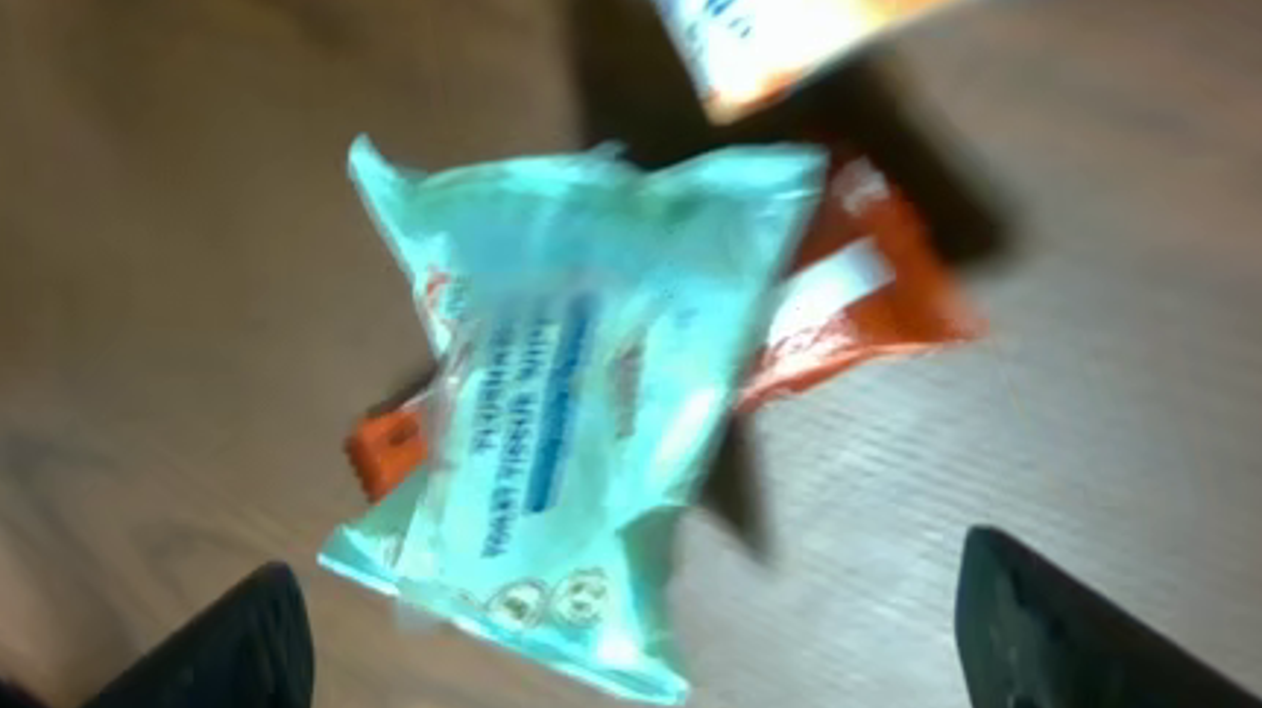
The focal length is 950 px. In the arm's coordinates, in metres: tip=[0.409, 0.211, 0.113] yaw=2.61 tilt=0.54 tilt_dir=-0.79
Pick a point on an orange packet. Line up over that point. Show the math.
Orange packet: at (871, 302)
Spot straight below the gripper: (876, 336)
Error right in the image ≈ -0.002 m
Error up in the image ≈ 0.006 m
Image right, in the arm's axes = (cos(yaw), sin(yaw)) = (cos(2.61), sin(2.61)) = (-0.862, 0.507)
Image up, in the arm's axes = (-sin(yaw), cos(yaw)) = (-0.507, -0.862)
Move = error right · image right + error up · image up = -0.002 · (-0.862, 0.507) + 0.006 · (-0.507, -0.862) = (-0.001, -0.006) m
Goal = tip + move = (0.409, 0.211) + (-0.001, -0.006) = (0.408, 0.205) m
Distance to move = √((-0.001)² + (-0.006)²) = 0.006 m
Lined up before moving (within 0.02 m)? 0.006 < 0.02, so yes
